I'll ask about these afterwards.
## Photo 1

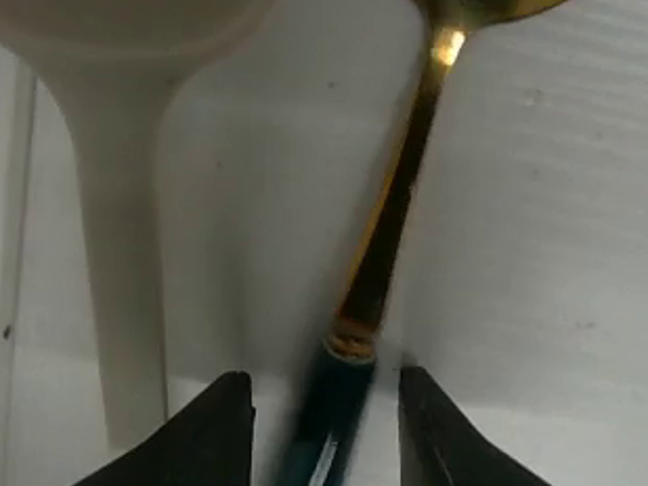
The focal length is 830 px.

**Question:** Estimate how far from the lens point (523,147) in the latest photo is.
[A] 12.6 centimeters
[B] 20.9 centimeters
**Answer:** [A]

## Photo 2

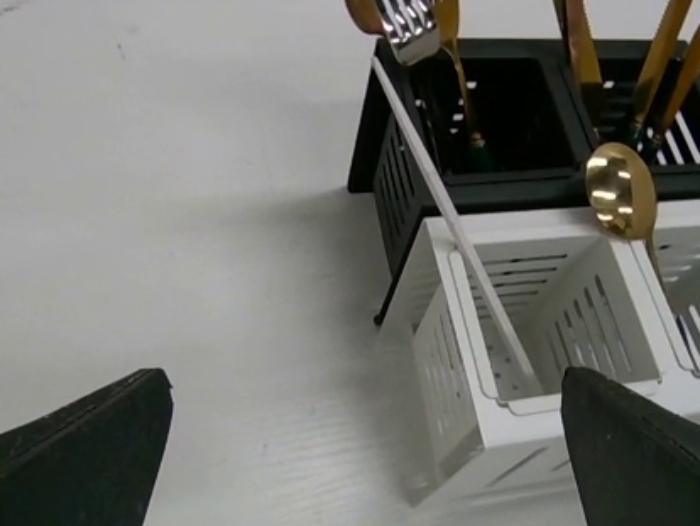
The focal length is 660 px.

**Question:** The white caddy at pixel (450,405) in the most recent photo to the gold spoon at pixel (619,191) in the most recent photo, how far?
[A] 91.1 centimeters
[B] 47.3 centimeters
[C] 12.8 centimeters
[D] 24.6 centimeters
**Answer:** [C]

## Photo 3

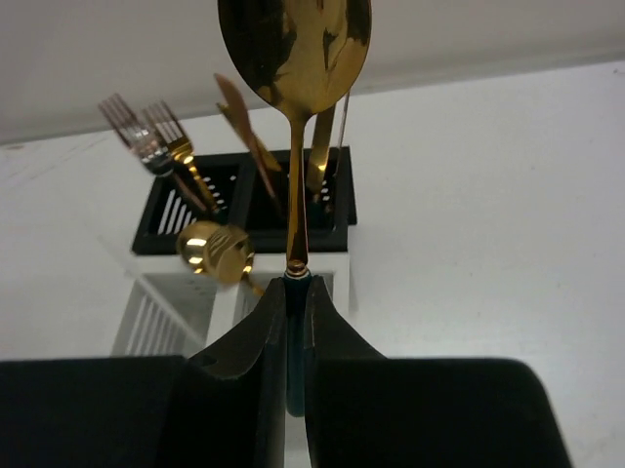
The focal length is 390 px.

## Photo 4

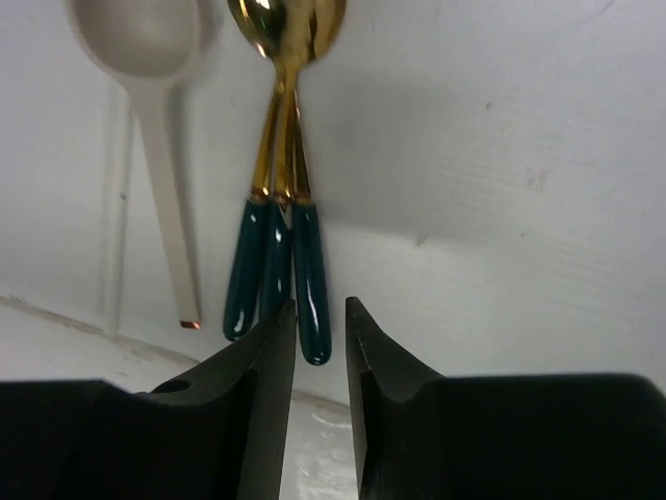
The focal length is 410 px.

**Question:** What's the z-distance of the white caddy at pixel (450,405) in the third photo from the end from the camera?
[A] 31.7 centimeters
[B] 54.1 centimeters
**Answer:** [A]

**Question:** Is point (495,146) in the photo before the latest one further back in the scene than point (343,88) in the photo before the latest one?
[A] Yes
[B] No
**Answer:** [A]

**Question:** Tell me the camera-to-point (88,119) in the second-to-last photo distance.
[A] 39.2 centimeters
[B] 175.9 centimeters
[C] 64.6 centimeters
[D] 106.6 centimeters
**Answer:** [C]

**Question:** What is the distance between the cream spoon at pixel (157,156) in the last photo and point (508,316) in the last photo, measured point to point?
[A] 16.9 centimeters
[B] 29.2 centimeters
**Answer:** [A]

